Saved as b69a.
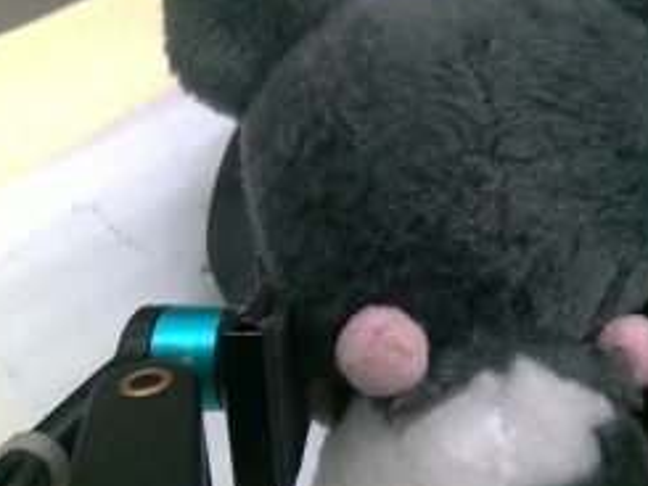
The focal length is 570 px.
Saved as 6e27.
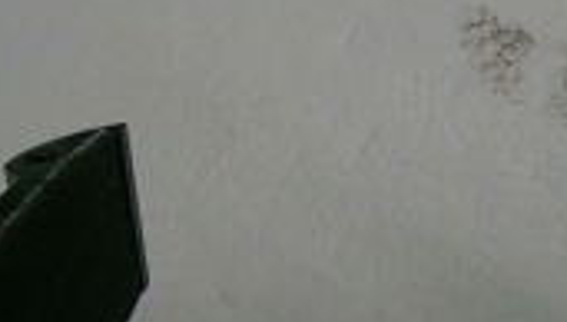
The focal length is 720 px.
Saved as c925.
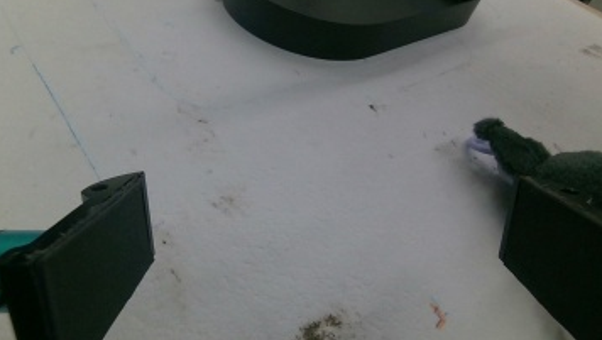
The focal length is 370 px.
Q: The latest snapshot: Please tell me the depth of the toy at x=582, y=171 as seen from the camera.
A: 0.175 m.
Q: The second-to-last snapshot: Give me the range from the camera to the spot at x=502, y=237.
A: 0.139 m.
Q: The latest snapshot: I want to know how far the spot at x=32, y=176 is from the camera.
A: 0.150 m.
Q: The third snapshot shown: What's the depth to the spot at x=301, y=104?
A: 0.232 m.
